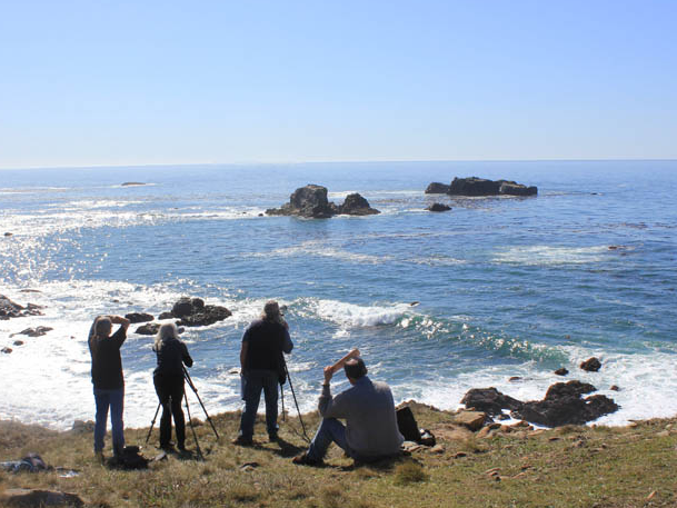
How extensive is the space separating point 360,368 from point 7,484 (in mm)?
5003

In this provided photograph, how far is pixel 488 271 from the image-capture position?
138 ft

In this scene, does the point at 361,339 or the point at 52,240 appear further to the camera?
the point at 52,240

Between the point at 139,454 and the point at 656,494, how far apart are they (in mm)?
7580

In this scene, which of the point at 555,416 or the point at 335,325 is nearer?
the point at 555,416

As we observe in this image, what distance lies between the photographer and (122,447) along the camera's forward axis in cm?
954

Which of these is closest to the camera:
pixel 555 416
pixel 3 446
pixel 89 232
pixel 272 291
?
pixel 3 446

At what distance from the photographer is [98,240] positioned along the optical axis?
215ft

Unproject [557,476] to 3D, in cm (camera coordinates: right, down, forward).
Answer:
(299, 305, 799)

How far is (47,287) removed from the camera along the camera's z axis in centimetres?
4133

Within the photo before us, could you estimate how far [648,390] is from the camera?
64.8 ft

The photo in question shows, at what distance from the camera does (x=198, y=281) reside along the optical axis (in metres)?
42.1

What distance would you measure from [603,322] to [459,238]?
33.0 metres

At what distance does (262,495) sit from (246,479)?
2.44ft

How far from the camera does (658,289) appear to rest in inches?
1361

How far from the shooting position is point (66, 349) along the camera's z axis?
87.3 feet

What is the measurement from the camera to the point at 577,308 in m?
30.7

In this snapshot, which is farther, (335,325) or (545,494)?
(335,325)

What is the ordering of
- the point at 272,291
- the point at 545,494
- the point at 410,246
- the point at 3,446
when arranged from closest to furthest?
the point at 545,494 < the point at 3,446 < the point at 272,291 < the point at 410,246

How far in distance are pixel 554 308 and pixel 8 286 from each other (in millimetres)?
37727

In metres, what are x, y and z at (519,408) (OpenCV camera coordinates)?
(5.69, 4.88, 18.34)

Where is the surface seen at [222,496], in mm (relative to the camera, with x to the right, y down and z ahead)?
(-1487, 3115, 7249)

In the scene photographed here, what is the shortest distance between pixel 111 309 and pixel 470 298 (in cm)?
2147
